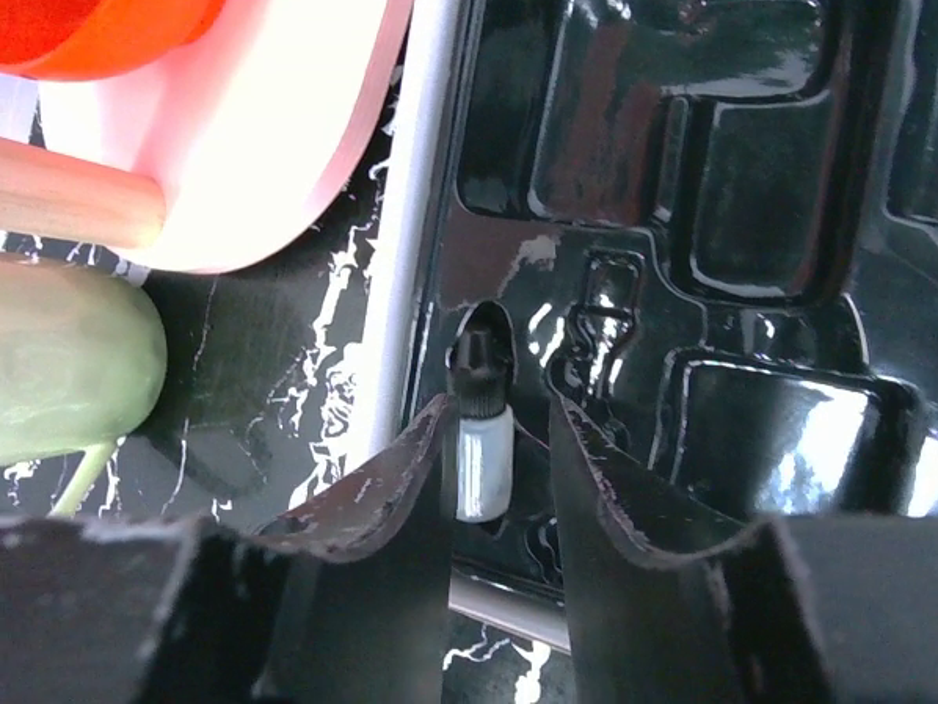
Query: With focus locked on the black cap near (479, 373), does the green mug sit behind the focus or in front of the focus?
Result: behind the focus
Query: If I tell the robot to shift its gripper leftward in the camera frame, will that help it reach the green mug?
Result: yes
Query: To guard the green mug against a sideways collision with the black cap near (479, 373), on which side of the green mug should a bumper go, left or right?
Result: right
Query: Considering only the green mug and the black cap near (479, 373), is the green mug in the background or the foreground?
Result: the background
